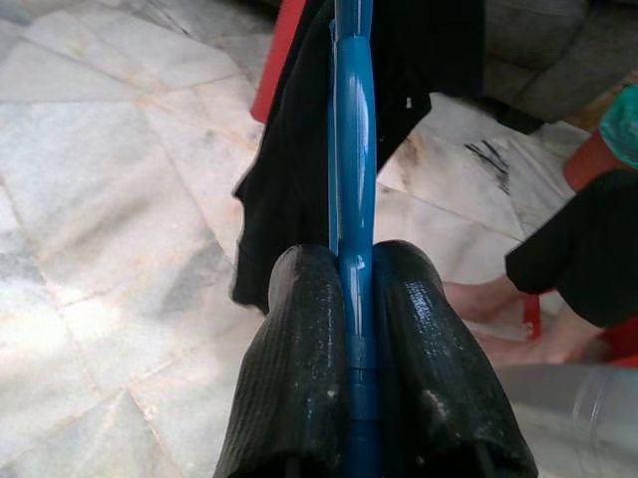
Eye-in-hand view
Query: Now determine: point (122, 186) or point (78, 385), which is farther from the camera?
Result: point (122, 186)
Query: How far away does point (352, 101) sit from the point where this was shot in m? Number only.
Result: 0.096
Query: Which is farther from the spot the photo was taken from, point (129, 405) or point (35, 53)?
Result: point (35, 53)
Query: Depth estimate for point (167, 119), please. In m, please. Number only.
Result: 0.980
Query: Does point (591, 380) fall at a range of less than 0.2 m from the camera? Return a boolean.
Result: false
